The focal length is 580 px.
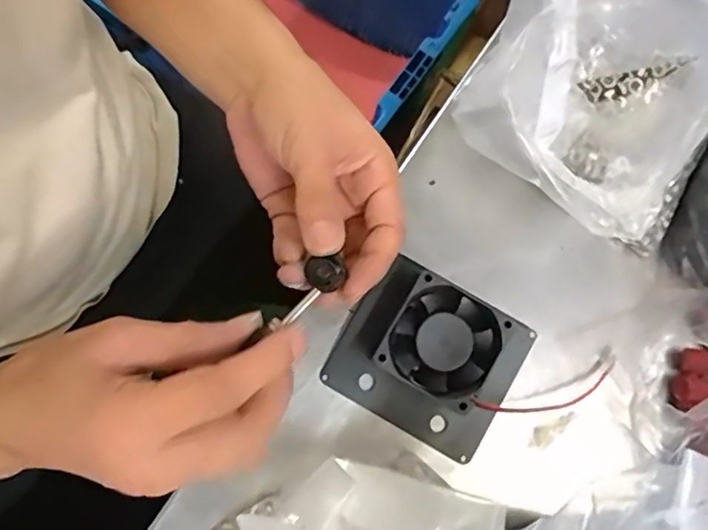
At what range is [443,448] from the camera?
13.26 inches

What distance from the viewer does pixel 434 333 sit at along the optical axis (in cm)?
31.9

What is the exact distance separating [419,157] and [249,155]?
0.364 ft

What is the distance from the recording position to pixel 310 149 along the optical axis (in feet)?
0.89

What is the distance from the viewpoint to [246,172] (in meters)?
0.32

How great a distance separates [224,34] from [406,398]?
232mm

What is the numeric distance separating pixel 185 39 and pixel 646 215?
0.28 meters

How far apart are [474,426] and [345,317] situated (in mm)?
98

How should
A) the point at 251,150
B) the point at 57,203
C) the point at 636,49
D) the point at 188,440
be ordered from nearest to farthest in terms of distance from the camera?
the point at 188,440, the point at 251,150, the point at 636,49, the point at 57,203

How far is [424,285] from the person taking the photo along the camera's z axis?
0.32 m

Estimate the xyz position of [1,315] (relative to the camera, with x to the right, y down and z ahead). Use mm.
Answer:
(-254, 37, 421)

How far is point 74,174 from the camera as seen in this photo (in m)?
0.40

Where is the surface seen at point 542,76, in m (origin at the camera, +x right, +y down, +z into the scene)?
(0.095, -0.095, 0.294)

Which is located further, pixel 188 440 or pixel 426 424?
pixel 426 424

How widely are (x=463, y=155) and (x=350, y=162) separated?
0.11m

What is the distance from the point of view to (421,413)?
1.113 ft

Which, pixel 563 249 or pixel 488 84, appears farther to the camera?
pixel 563 249

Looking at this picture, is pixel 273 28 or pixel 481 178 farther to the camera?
pixel 481 178

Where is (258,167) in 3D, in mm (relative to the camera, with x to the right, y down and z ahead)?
(-52, -53, 317)

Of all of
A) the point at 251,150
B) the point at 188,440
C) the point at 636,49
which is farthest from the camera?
the point at 636,49

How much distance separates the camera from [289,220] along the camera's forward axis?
1.038 ft

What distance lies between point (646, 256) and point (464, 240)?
0.12 meters

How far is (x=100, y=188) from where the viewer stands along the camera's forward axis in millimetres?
428
